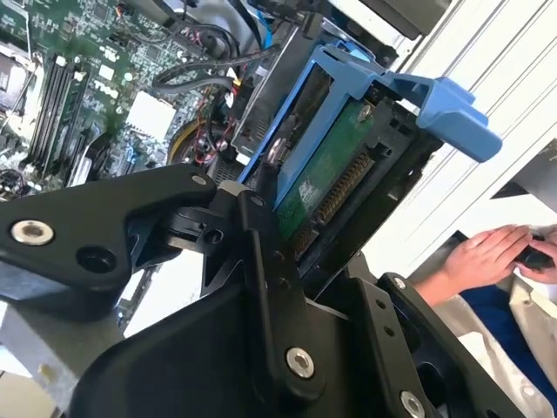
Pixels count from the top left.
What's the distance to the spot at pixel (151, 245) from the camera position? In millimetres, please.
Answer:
Roughly 101 mm
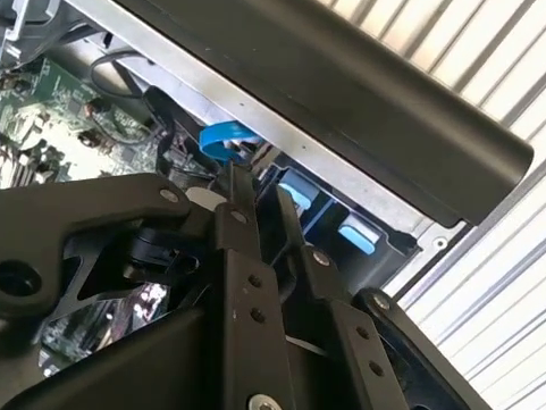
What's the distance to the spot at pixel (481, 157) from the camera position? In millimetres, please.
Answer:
Roughly 158 mm
